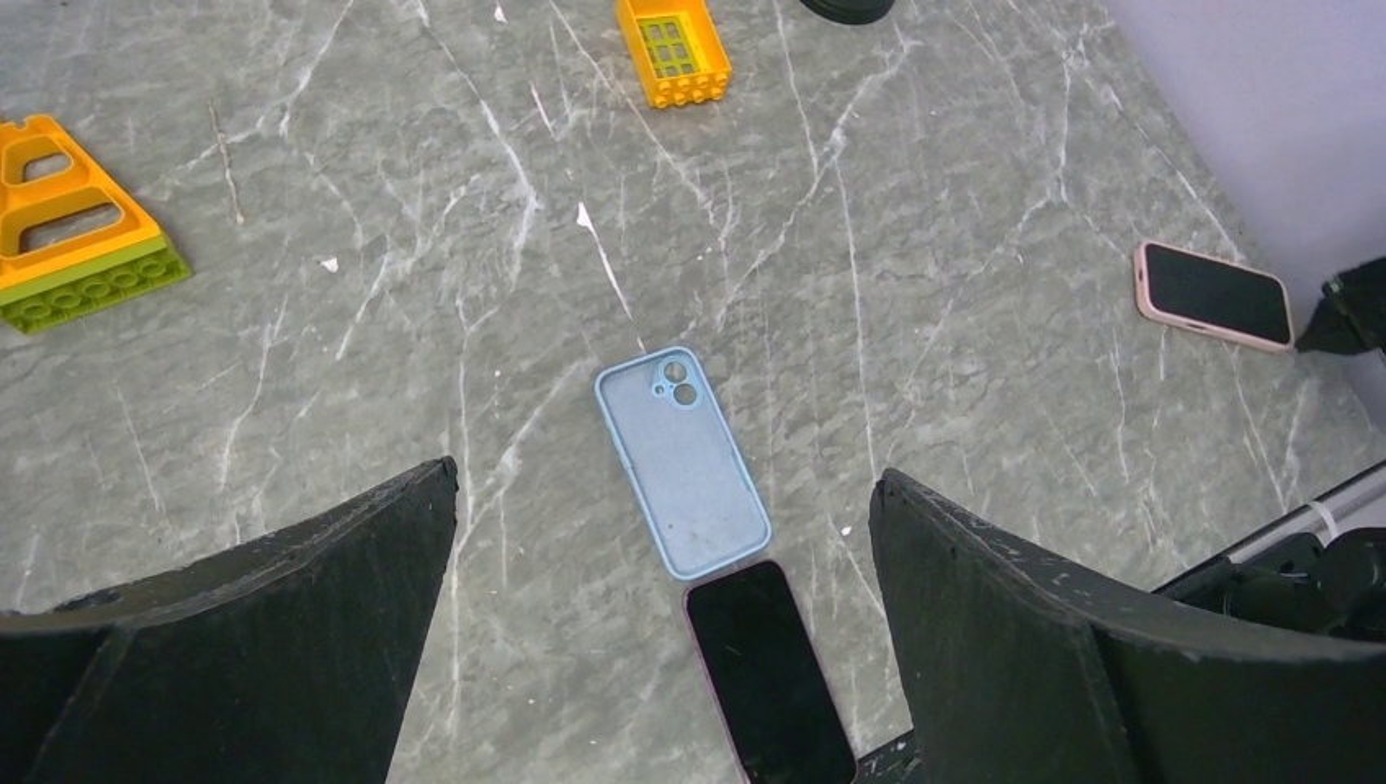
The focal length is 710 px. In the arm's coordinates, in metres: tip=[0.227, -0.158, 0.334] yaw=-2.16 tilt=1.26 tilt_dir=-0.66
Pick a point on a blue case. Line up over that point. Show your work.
Blue case: pixel (666, 423)
Spot straight below the gripper: (567, 599)
Error right in the image ≈ 0.058 m
Error up in the image ≈ 0.118 m
Image right, in the arm's axes = (cos(yaw), sin(yaw)) = (cos(-2.16), sin(-2.16)) = (-0.556, -0.831)
Image up, in the arm's axes = (-sin(yaw), cos(yaw)) = (0.831, -0.556)
Move = error right × image right + error up × image up = 0.058 × (-0.556, -0.831) + 0.118 × (0.831, -0.556) = (0.066, -0.114) m
New position = tip + move = (0.227, -0.158) + (0.066, -0.114) = (0.293, -0.272) m
Distance to move = √(0.066² + (-0.114)²) = 0.132 m
Lined up already (within 0.02 m)? 0.132 ≥ 0.02, so no
